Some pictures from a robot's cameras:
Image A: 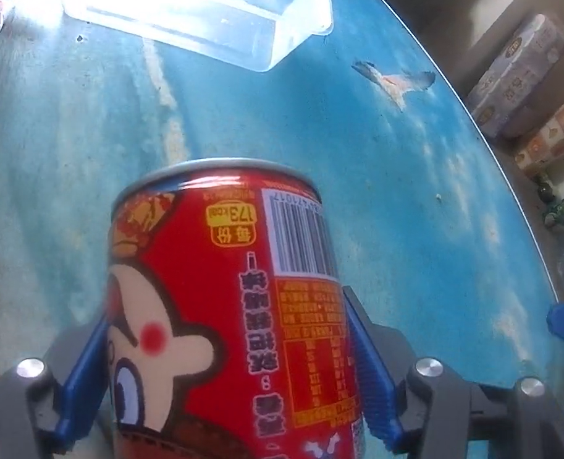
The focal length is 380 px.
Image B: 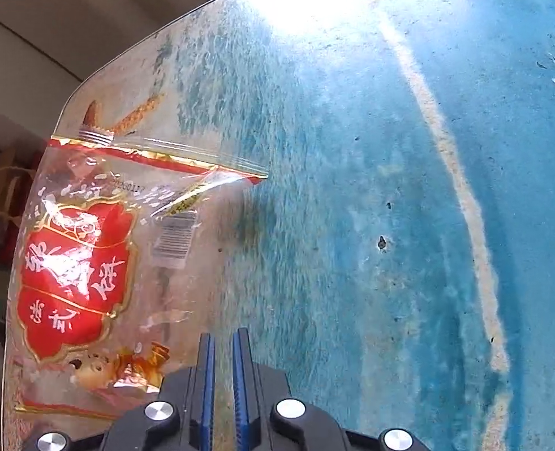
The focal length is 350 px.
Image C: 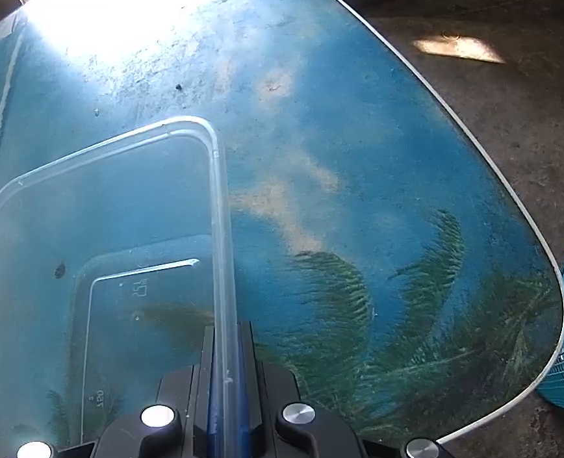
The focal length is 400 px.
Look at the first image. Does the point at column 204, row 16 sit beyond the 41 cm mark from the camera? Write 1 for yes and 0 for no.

0

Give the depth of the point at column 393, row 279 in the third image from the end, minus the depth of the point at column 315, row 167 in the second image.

2.4 cm

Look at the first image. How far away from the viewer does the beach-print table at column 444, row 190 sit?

22.9 cm

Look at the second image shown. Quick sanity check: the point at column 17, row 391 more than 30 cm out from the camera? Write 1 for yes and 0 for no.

0

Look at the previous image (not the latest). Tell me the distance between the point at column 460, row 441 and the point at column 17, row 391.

28.6 cm

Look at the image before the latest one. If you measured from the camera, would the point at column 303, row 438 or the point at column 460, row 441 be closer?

the point at column 303, row 438

